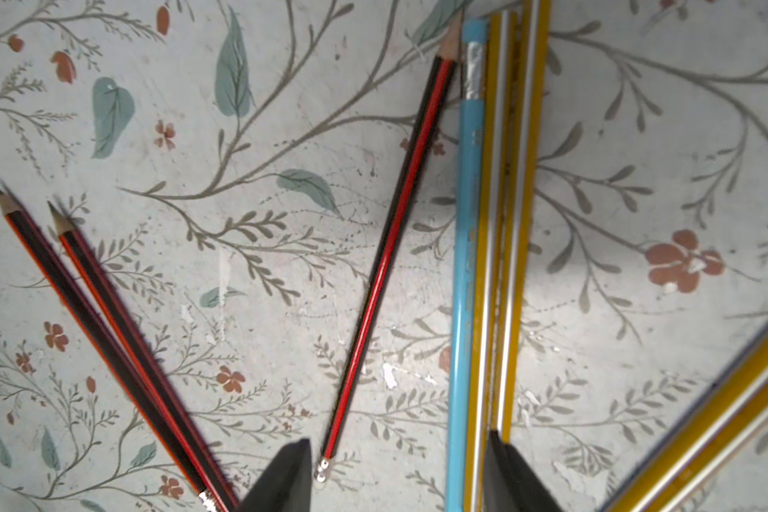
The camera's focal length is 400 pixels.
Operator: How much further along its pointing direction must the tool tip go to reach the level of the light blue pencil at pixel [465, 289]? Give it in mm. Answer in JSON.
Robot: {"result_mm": 50}
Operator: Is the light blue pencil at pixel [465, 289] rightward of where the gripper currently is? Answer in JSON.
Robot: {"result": true}
